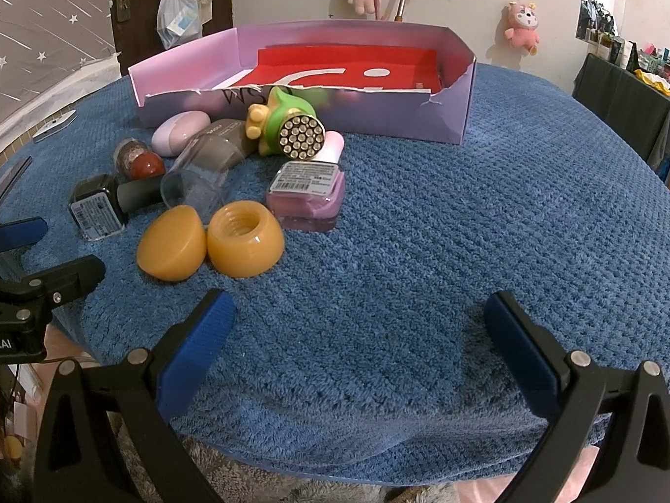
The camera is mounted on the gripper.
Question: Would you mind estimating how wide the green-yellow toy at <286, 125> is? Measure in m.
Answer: 0.046 m.

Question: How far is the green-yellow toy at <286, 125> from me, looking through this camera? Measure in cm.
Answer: 16.4 cm.

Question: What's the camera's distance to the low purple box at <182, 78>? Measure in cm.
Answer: 29.9 cm.

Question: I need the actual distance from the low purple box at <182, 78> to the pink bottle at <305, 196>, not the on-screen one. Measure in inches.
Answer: 11.6 in.

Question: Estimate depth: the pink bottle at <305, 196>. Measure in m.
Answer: 0.137 m.

